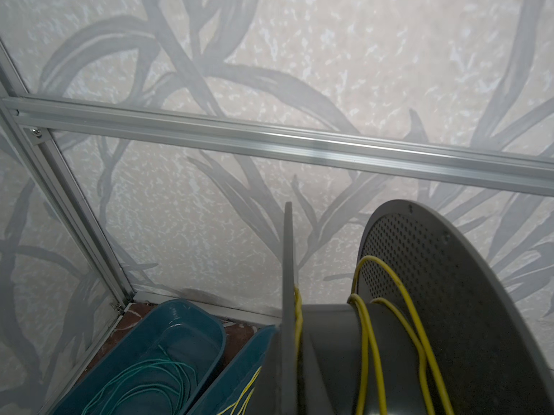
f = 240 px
So how far away from us is the reel located at column 471, row 311 in this picture?
=> It's 3.1 inches away.
How far away from the viewer does the point at column 481, row 344 sit?
=> Close to 3.0 inches.
I need the actual distance from the reel located at column 471, row 311 to the point at column 454, row 23, not the on-screen one.
=> Looks like 10.3 inches.
Estimate depth: the point at column 454, row 23.
=> It's roughly 8.6 inches from the lens.
